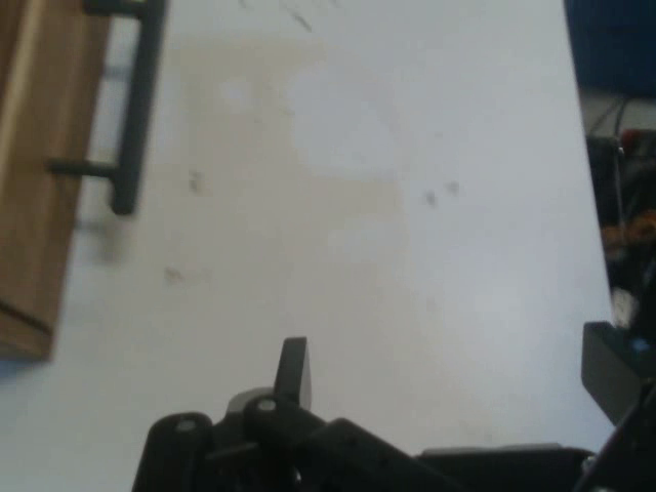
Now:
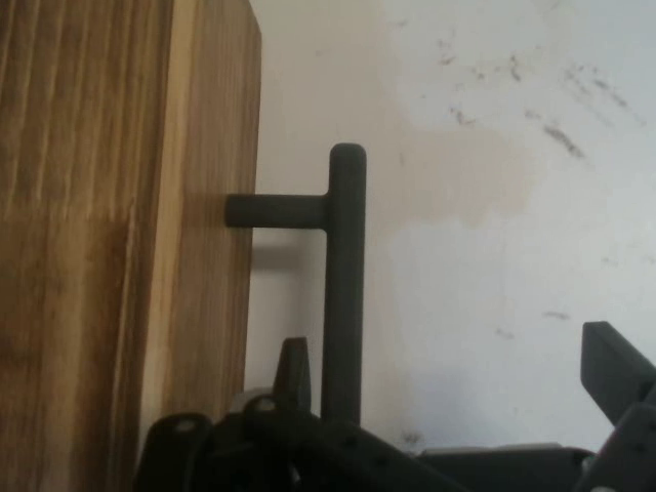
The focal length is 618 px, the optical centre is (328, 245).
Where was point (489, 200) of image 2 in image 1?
[257, 51]
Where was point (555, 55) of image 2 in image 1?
out of view
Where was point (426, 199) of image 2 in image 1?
[220, 48]
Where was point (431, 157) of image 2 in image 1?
[225, 26]
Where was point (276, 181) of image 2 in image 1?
[127, 31]
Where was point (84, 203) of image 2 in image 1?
out of view
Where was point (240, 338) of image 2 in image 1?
[91, 104]
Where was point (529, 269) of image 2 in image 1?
[276, 88]
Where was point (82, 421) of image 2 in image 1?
out of view
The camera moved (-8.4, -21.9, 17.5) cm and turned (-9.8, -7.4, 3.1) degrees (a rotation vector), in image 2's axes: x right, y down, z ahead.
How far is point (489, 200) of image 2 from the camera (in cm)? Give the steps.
Match in image 1: (257, 51)
Lens distortion: small
With the camera's turn undone = (257, 51) rotated by (9.8, 7.4, -3.1) degrees = (321, -69)
Disparity in y = -69 - 200 = -269 px
Pixels from centre = -69 - 245 = -314 px
Depth = (focal length * move down - pixels from centre * move ahead) / disparity = (618 * (-21.9) - (-314) * 17.5) / (-269) = (-13534.2 - (-5495)) / (-269) = -8039.2 / (-269) = 29.9 cm
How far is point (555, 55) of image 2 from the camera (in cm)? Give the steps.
Match in image 1: out of view, so can't triangulate
Estimated depth ~ 31.0 cm
